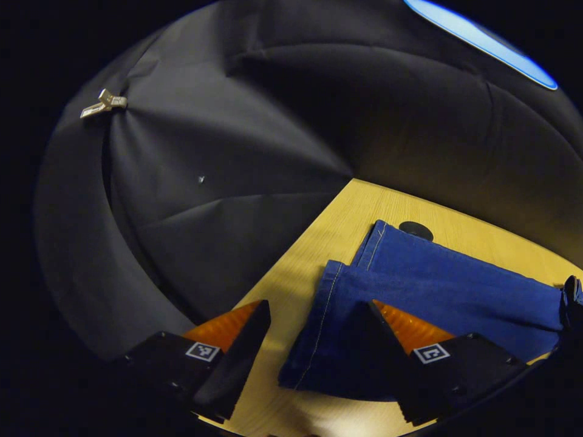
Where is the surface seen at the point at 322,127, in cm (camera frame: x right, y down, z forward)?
(5.0, -18.9, 32.3)

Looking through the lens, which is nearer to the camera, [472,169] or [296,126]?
[472,169]

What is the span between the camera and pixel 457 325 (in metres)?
0.115

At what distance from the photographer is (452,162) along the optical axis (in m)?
0.231

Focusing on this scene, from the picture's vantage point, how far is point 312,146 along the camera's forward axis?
0.361 metres

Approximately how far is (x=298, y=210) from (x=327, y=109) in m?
0.257

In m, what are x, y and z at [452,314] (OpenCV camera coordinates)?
(0.162, 0.116, 0.128)

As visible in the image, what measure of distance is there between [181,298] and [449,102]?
2.142ft

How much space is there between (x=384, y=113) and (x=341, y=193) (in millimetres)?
186

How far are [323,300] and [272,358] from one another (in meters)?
0.079

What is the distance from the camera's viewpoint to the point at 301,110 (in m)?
0.305

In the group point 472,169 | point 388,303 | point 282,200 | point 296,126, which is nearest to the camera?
point 388,303

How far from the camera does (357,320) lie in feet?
0.474

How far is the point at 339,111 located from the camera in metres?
0.275

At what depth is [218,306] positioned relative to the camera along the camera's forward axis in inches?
15.40

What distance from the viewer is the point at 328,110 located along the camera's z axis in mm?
284

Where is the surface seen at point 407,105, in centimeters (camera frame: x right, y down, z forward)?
(15.7, -19.2, 20.3)

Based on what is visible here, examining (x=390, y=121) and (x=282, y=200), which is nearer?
(x=390, y=121)

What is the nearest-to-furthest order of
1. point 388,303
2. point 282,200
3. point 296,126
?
point 388,303 < point 296,126 < point 282,200

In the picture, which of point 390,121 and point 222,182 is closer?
point 390,121

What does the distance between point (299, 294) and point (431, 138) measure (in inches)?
12.25

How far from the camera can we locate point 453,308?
133 millimetres

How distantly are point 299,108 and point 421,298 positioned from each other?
1.228 ft
